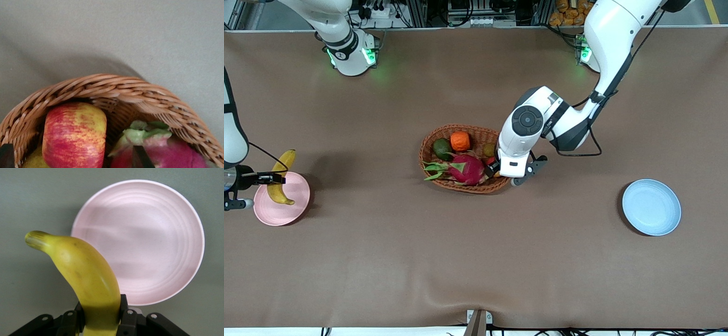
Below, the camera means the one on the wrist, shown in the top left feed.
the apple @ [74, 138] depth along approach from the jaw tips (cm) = 1
